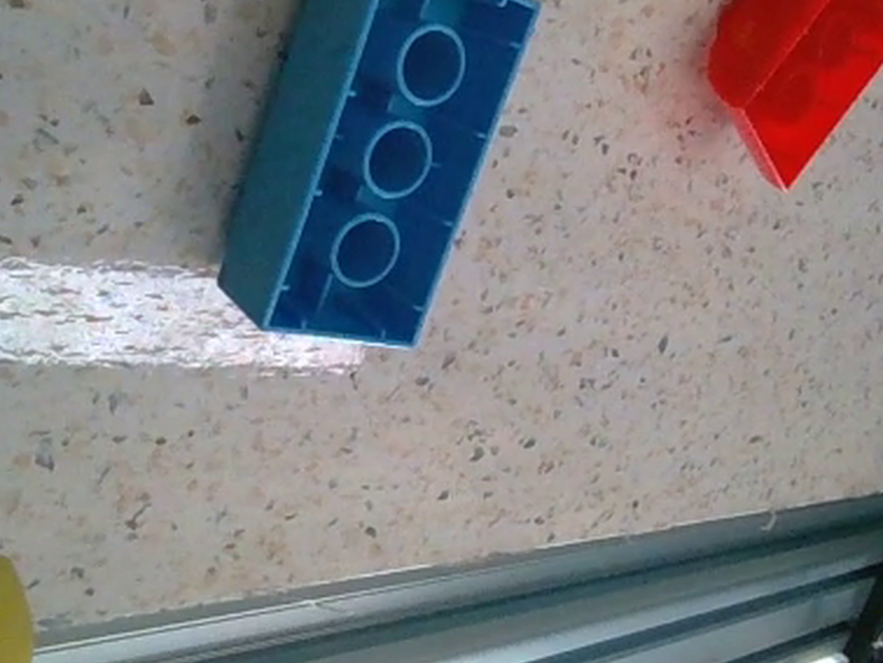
Prompt: Quick one: left or right to line the gripper up with the red wedge?
Response: right

Prompt: In reach or out of reach: with a 30 millimeters straight-line reach from the fingertips, is the blue lego @ (381, 138) within reach?
Response: no

Prompt: Suppose the gripper extends 300 millimeters forward. Do the fingertips end up short of the point level with the red wedge?
Response: no

